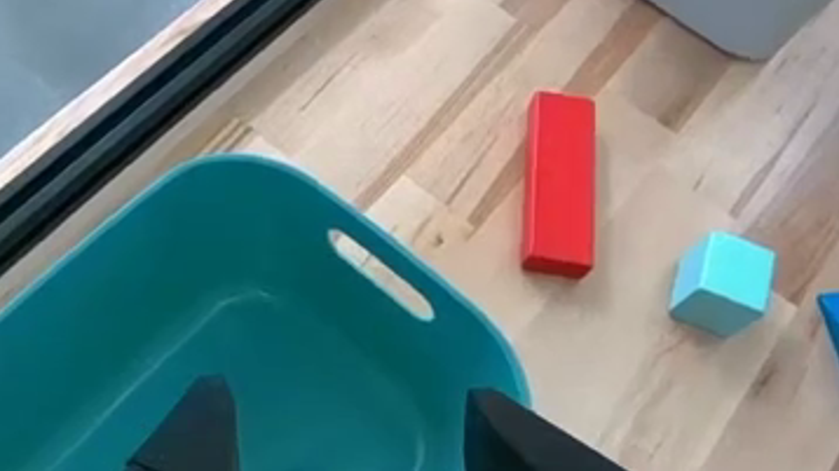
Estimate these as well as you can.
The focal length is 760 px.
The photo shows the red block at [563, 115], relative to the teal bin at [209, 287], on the right.
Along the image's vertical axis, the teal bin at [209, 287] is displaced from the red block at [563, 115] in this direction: down.
